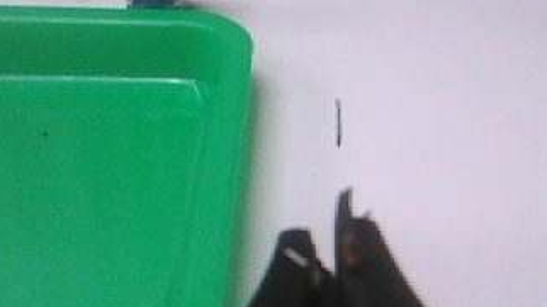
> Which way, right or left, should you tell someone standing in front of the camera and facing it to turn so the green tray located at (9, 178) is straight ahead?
right
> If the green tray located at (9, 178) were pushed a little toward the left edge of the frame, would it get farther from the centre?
yes
